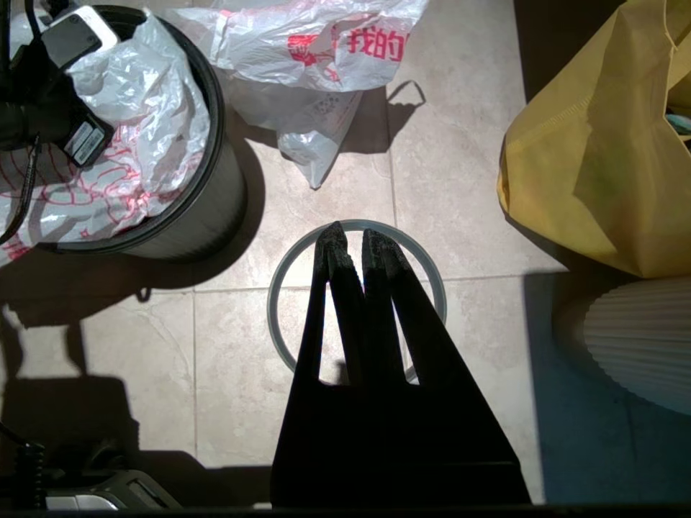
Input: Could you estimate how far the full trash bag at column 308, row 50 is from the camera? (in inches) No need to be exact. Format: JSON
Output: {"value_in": 16}
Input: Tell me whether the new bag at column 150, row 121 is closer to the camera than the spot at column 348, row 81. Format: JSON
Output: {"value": true}
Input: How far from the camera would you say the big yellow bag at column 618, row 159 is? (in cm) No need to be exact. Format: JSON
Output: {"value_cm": 49}
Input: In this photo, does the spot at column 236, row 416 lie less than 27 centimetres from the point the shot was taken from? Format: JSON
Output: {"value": false}
